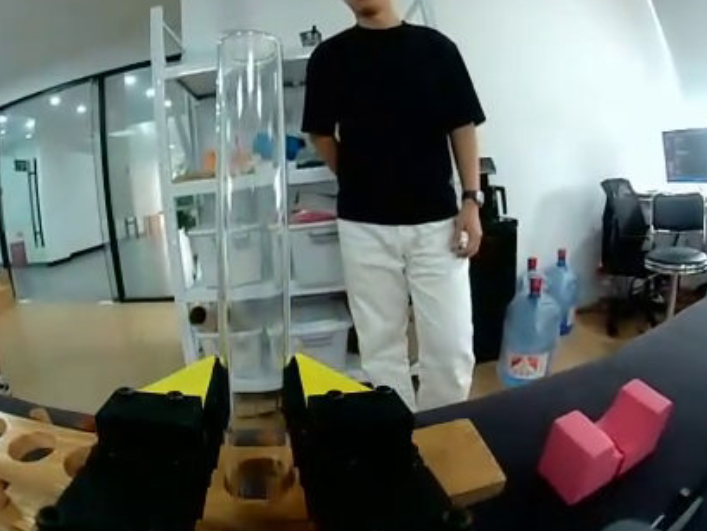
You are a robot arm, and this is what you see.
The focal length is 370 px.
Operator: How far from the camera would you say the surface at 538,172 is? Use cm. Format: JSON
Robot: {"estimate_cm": 191.4}
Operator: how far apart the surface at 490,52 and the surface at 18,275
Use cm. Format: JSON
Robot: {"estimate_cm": 505.4}
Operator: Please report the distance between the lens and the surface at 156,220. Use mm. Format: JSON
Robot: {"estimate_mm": 2997}
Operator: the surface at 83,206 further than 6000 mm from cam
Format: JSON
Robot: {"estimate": false}
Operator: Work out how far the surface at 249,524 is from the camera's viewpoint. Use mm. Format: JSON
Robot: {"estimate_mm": 89}
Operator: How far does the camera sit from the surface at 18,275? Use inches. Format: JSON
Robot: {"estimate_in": 116.0}
